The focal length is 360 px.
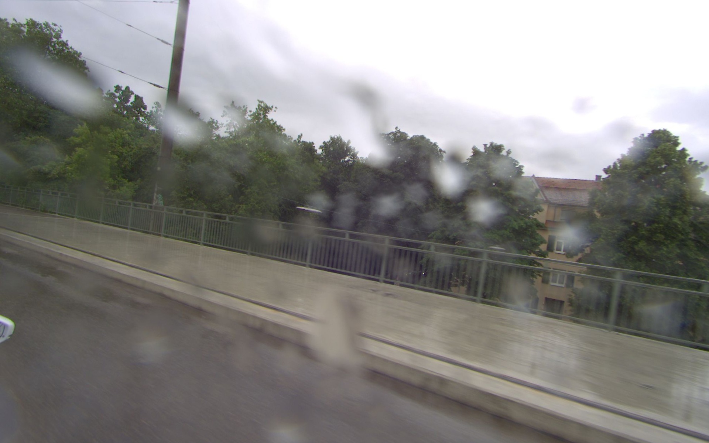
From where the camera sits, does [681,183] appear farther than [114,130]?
No

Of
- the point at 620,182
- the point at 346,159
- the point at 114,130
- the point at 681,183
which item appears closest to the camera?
the point at 681,183

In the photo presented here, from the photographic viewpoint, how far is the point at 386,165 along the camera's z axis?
40.0 m

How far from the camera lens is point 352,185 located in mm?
40669

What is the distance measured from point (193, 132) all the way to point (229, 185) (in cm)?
554

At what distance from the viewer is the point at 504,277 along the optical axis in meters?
27.0

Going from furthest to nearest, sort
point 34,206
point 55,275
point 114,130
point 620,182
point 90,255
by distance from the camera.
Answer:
1. point 114,130
2. point 620,182
3. point 34,206
4. point 90,255
5. point 55,275

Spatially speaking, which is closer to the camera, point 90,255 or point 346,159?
point 90,255

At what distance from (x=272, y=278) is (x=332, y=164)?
3818 centimetres

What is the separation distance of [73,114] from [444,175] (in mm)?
39353

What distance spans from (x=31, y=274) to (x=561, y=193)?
44462 mm

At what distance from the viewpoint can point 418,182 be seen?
41664mm

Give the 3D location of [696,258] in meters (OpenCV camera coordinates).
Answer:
(21.48, 1.68, 22.98)

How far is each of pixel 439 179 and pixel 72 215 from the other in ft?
114

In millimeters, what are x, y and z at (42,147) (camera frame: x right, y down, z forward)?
(-22446, -5794, 26085)

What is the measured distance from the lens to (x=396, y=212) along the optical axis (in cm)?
3703

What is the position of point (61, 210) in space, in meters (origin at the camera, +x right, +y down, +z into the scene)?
(-15.20, -1.05, 18.81)

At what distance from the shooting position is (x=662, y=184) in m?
25.4

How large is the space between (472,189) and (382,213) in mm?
10600

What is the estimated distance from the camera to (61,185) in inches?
840

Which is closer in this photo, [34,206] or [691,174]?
[34,206]

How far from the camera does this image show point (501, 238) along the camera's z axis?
26.4 m

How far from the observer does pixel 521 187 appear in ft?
89.3
